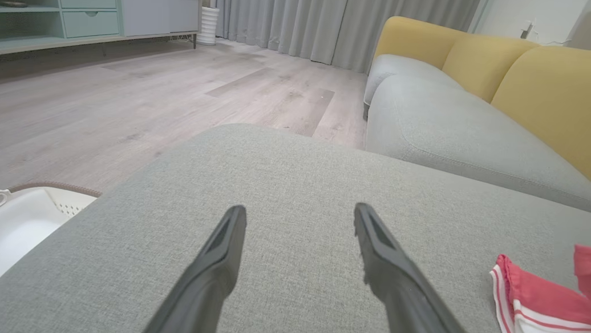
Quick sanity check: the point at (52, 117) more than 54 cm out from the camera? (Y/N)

Y

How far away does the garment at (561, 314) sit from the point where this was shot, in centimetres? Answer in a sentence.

Measured from the camera, the garment at (561, 314) is 21.2 cm away.

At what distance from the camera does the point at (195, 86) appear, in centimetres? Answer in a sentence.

In this image, the depth of the point at (195, 86) is roughly 187.1 cm.

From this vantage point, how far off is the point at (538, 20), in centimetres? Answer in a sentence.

The camera sees the point at (538, 20) at a depth of 186.8 cm.

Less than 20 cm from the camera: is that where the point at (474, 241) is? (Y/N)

N

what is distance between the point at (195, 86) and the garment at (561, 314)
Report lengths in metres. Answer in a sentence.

The estimated distance from the garment at (561, 314) to the point at (195, 86) is 1.986 m.

